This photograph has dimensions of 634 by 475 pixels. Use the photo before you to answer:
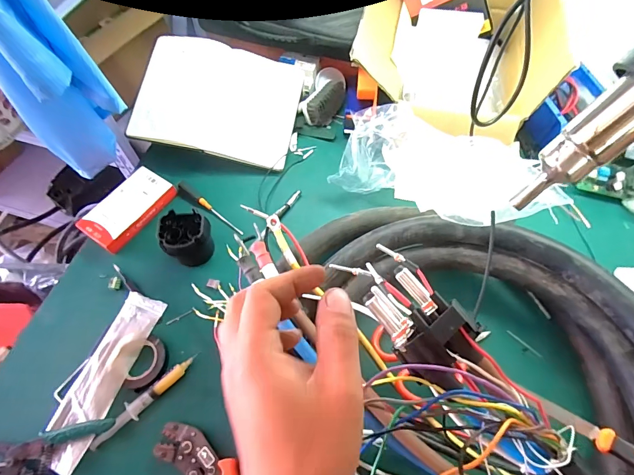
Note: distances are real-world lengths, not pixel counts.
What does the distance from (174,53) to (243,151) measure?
227 millimetres

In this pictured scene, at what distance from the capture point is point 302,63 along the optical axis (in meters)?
0.74

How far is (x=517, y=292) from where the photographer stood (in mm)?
559

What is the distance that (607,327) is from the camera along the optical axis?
46.5 centimetres

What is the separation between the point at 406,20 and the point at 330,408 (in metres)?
0.77

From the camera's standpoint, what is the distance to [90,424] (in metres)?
0.46

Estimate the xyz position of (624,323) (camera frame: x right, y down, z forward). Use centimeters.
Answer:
(37.8, 10.5, 45.4)

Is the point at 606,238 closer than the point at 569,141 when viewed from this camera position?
No

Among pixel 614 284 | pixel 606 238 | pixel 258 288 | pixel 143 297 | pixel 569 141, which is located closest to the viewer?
pixel 569 141

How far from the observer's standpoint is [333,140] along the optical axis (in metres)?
0.72

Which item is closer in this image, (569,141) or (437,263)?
(569,141)

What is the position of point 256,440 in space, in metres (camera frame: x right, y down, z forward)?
(-0.029, 0.096, 0.175)

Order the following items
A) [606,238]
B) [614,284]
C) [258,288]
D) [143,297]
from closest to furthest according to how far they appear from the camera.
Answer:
[258,288] < [614,284] < [143,297] < [606,238]

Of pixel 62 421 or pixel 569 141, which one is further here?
pixel 62 421

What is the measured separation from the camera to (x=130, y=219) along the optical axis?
2.029 ft

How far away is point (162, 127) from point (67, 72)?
0.575 ft

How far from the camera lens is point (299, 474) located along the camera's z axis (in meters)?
0.17

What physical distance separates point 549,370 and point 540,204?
0.23 meters

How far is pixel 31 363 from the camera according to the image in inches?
21.29

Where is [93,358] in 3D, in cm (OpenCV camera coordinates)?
(-30.6, 16.6, 50.8)

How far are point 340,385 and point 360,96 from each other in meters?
0.66

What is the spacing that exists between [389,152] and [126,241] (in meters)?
0.46

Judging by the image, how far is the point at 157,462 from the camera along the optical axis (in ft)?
1.52
